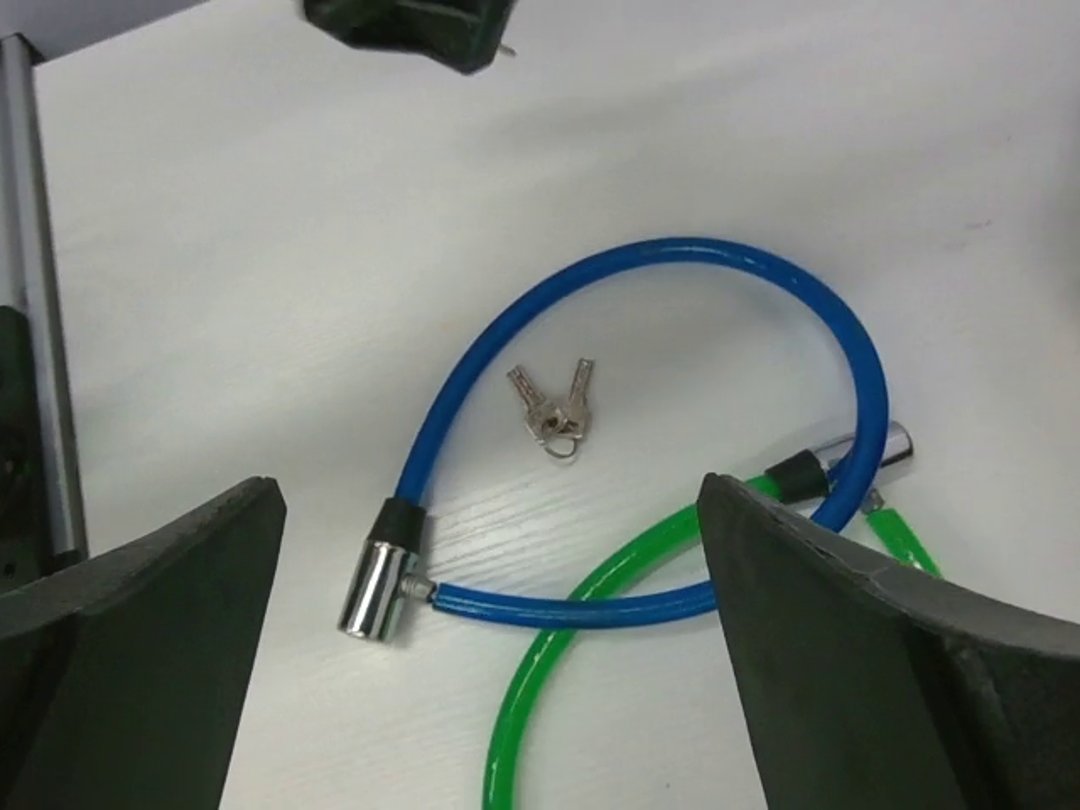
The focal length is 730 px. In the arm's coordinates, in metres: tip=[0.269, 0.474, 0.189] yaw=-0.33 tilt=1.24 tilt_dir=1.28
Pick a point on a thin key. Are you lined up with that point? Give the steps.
Thin key: pixel (544, 412)
Spot straight below the gripper: (546, 588)
Gap right in the image ≈ 0.002 m
Gap up in the image ≈ 0.079 m
Image right, in the arm's axes = (cos(yaw), sin(yaw)) = (cos(-0.33), sin(-0.33)) = (0.946, -0.324)
Image up, in the arm's axes = (-sin(yaw), cos(yaw)) = (0.324, 0.946)
Move = gap right · image right + gap up · image up = 0.002 · (0.946, -0.324) + 0.079 · (0.324, 0.946) = (0.027, 0.074) m
Target = tip + move = (0.269, 0.474) + (0.027, 0.074) = (0.296, 0.548) m
Length of the move = √(0.027² + 0.074²) = 0.079 m
Lined up (within 0.02 m)? 0.079 ≥ 0.02, so no
